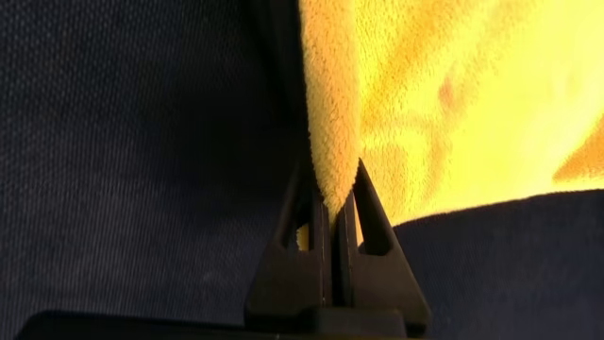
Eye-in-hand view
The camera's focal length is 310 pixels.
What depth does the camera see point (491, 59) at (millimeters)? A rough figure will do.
approx. 146 millimetres
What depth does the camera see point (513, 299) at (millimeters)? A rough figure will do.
approx. 213 millimetres
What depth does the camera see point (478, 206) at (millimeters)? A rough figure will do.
approx. 174 millimetres
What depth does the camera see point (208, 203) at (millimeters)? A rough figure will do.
approx. 120 millimetres
